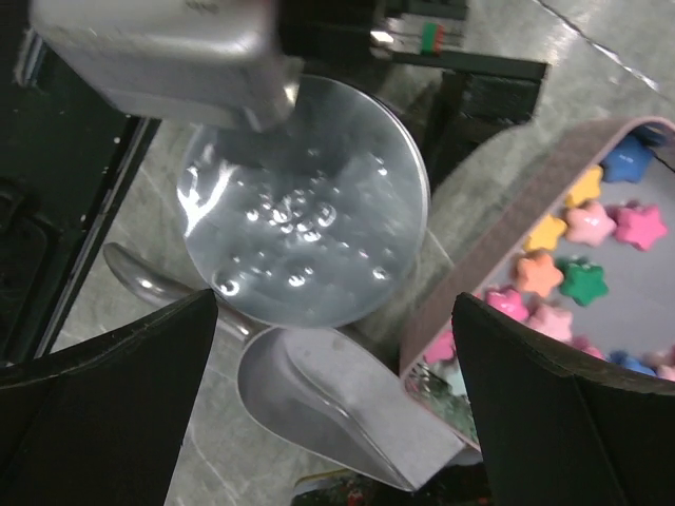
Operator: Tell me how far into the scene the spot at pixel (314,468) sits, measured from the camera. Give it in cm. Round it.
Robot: ~30 centimetres.
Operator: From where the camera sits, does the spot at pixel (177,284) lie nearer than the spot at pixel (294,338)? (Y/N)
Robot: Y.
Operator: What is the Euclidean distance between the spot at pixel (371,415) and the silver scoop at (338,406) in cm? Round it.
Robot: ~2 centimetres.
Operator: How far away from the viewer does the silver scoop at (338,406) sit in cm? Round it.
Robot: ~28 centimetres.
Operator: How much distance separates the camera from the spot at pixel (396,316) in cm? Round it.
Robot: ~26 centimetres.
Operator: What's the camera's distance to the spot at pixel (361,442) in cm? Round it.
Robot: ~27 centimetres.
